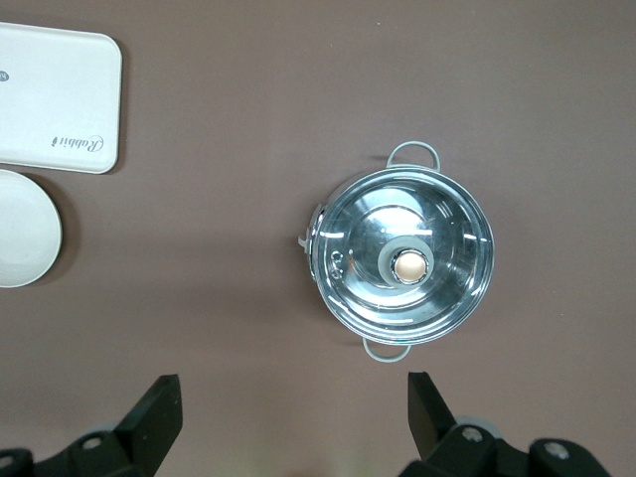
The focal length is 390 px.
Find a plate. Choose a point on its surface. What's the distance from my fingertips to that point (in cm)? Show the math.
Where the fingertips would meet: at (295, 380), depth ≈ 16.4 cm
Plate: at (25, 229), depth ≈ 65.1 cm
Forward = object depth - fingertip depth = 65.1 - 16.4 = 48.7 cm
Right of the fingertips ≈ -49.4 cm
Down from the fingertips ≈ -7.9 cm
Total distance = √(forward² + right² + down²) = √(48.7² + (-49.4)² + (-7.9)²) = 69.8 cm
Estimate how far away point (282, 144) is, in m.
0.630
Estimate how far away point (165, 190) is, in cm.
64.5
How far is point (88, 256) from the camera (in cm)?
66.3
